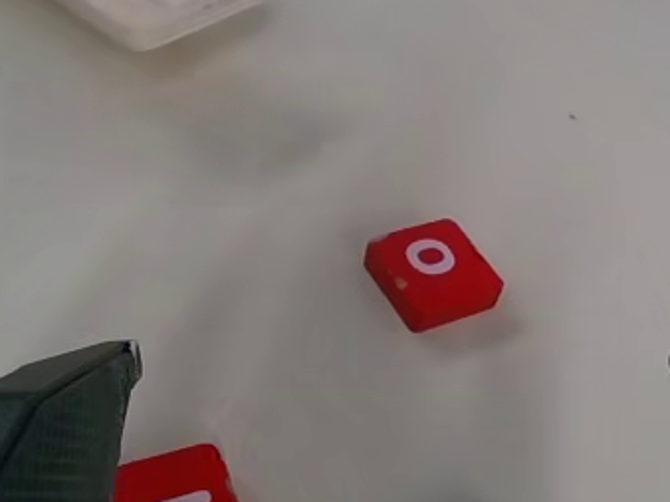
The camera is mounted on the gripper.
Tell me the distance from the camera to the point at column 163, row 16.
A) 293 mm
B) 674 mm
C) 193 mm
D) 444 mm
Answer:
A) 293 mm
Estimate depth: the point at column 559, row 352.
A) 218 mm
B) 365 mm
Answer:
A) 218 mm
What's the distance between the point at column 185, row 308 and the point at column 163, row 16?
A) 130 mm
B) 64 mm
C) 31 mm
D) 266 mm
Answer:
A) 130 mm
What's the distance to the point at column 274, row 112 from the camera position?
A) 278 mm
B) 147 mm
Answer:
A) 278 mm
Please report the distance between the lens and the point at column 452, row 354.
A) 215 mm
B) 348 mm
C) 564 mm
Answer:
A) 215 mm
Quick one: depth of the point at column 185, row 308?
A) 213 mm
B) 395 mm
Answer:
A) 213 mm
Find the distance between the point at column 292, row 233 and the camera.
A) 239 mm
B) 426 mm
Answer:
A) 239 mm
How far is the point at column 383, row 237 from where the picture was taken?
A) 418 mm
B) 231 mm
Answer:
B) 231 mm
